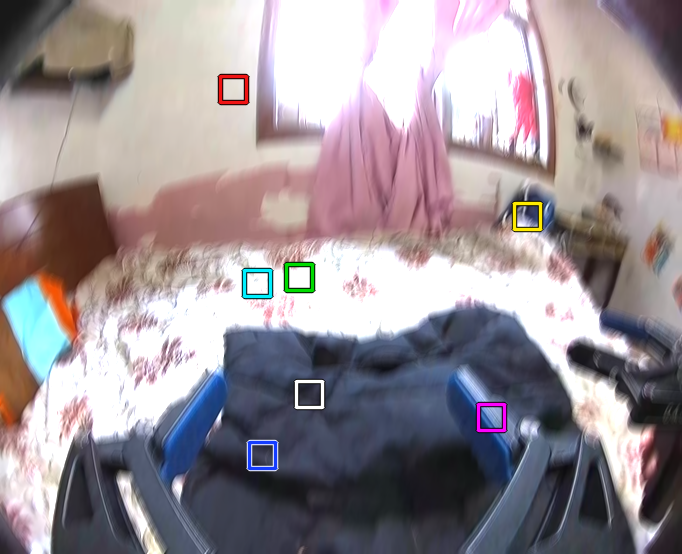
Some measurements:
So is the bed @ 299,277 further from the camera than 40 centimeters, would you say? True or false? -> True
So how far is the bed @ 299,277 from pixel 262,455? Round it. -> ~66 centimeters
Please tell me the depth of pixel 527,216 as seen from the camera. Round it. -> ~110 centimeters
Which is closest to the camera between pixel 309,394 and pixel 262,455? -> Pixel 262,455
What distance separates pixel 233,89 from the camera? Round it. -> ~90 centimeters
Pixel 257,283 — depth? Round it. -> ~83 centimeters
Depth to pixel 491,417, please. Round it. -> ~7 centimeters
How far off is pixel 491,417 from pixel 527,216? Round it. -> ~143 centimeters
